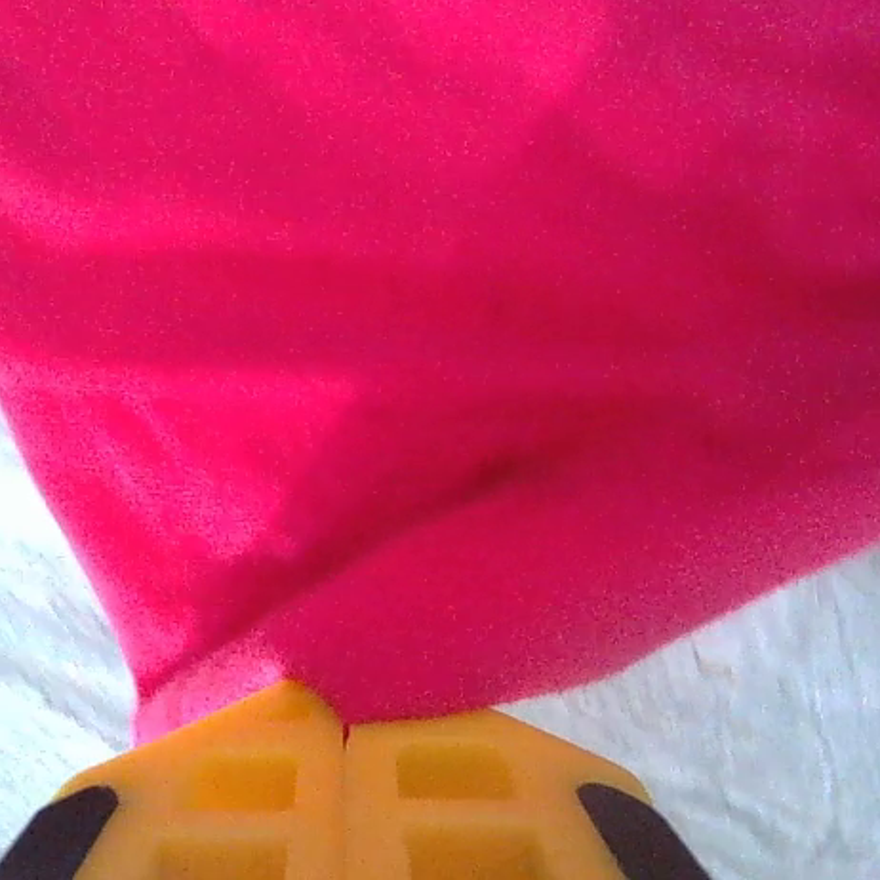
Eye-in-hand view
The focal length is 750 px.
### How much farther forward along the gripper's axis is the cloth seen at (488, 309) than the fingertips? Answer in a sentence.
The approach-axis offset between the TCP and the cloth seen at (488, 309) is 7.6 centimetres.

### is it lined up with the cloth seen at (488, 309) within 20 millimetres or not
no

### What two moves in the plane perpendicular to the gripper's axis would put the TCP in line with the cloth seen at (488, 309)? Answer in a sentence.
To line the gripper up with the cloth seen at (488, 309) in its own frame, it should move 2.9 centimetres right and 2.9 centimetres up.

